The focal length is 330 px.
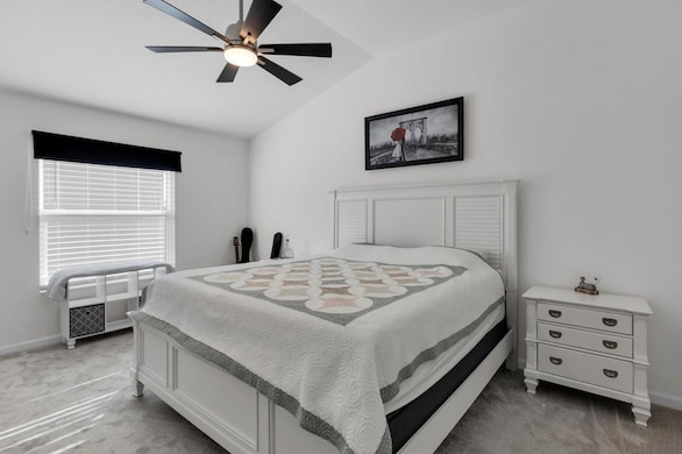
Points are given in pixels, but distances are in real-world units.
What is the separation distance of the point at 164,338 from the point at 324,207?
2536 mm

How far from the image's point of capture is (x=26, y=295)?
3248 mm

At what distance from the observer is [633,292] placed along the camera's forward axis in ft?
7.51

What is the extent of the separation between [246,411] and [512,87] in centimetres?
307

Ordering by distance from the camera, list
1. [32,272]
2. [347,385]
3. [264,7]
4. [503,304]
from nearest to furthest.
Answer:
[347,385] < [264,7] < [503,304] < [32,272]

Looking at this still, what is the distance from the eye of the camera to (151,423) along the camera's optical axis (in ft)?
6.75

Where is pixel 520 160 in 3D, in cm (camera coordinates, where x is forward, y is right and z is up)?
(277, 153, 57)

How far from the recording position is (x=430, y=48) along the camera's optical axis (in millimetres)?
3280

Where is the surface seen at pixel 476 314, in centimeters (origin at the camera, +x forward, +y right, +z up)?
(207, 85, -55)

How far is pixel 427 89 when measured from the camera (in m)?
3.32

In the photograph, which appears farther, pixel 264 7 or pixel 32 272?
pixel 32 272

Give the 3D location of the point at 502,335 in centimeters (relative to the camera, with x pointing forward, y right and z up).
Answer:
(256, 126, -84)

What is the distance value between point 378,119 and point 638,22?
2185 millimetres

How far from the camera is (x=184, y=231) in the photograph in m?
4.48

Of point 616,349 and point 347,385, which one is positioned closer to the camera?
point 347,385

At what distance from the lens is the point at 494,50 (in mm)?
2878

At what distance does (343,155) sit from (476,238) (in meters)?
1.89

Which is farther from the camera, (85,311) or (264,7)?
(85,311)

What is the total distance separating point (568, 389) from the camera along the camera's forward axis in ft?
7.80

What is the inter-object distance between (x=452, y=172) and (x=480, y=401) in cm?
196

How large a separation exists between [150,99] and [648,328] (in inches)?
193

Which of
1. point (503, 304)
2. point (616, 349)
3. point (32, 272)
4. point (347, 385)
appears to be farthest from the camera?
point (32, 272)

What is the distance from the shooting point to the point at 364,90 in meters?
3.82
